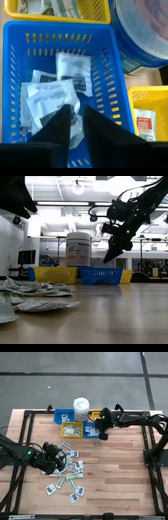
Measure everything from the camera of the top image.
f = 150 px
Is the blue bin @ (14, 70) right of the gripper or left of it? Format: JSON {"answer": "left"}
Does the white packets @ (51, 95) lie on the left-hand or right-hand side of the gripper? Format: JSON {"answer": "left"}
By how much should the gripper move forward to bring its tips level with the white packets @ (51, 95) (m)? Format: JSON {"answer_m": 0.045}
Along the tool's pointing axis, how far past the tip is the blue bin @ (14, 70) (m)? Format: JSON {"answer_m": 0.049}
